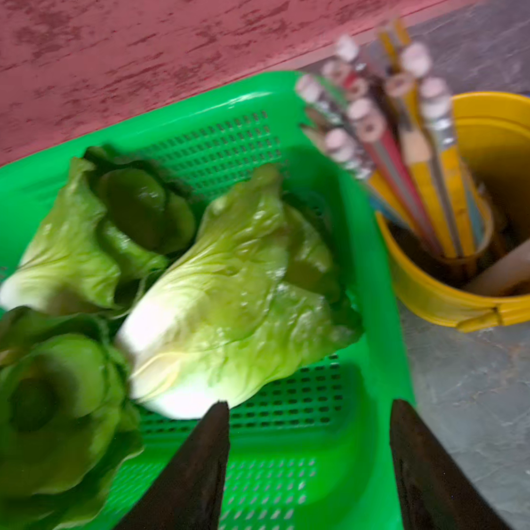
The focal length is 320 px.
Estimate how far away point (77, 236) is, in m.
0.212
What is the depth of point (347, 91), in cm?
9.2
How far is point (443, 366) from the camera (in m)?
0.224
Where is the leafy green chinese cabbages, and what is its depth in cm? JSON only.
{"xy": [229, 297], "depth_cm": 17.8}
